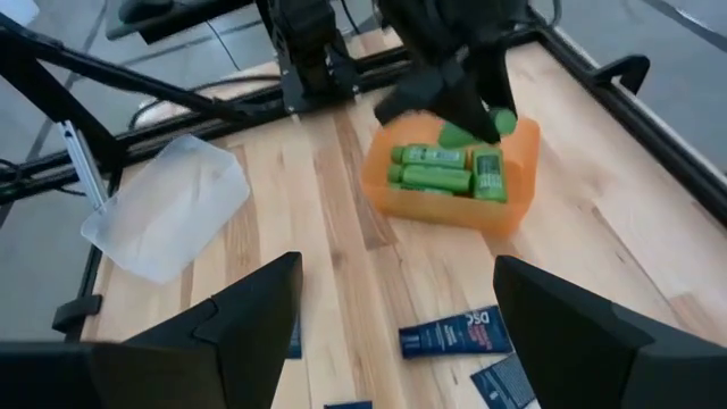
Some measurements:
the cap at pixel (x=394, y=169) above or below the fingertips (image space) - above
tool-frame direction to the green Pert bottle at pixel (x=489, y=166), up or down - down
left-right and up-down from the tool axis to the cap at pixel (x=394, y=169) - 1.1 inches to the right; 2.6 inches down
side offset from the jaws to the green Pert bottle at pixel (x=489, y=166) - 5.4 inches to the right
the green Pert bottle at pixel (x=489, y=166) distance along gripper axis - 13.0 inches
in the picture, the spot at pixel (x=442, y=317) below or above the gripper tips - below
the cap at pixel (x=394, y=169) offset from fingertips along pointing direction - 14.1 inches
